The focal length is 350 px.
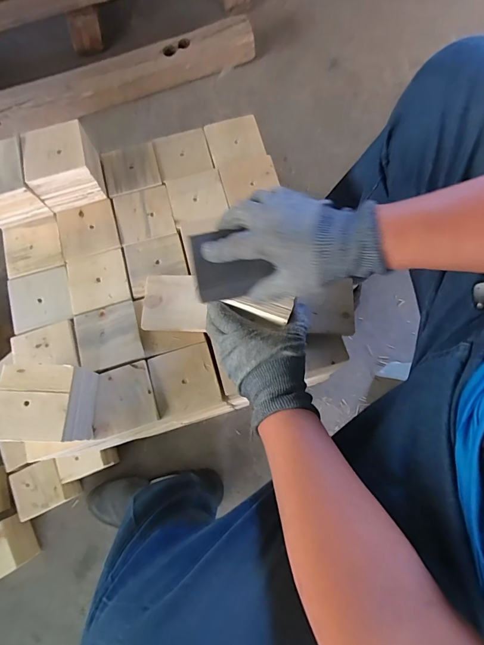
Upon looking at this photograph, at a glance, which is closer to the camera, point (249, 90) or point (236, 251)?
point (236, 251)

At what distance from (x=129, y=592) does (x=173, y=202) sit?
51.4cm

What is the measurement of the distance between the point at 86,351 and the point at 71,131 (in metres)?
0.336

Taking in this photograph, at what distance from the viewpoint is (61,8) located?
962 mm

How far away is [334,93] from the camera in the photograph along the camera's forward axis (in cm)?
103.2

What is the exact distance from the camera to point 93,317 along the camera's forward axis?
53.6cm

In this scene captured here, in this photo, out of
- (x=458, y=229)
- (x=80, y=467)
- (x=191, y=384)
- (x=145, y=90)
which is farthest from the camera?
(x=145, y=90)

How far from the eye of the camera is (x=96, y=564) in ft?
2.449

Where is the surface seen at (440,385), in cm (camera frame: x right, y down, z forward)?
(18.6, 5.9, 32.9)

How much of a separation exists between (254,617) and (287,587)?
0.038 meters

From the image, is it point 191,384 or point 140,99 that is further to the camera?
point 140,99

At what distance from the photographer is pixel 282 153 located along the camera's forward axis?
0.949m

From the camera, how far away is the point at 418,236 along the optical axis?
31.6cm

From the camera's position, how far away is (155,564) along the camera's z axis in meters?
0.321

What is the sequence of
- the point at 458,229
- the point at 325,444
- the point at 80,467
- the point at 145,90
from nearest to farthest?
the point at 458,229 < the point at 325,444 < the point at 80,467 < the point at 145,90

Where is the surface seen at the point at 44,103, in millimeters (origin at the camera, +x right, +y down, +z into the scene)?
(-545, -604, 971)

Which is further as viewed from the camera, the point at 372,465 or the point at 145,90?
the point at 145,90

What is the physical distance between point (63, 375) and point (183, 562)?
257mm

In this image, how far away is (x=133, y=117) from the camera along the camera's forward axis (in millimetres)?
1046

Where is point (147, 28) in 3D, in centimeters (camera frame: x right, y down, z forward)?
(-29.6, -92.1, 110.4)

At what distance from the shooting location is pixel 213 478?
2.377 feet

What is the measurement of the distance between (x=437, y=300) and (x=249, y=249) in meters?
0.237

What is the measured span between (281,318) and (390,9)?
4.012 feet
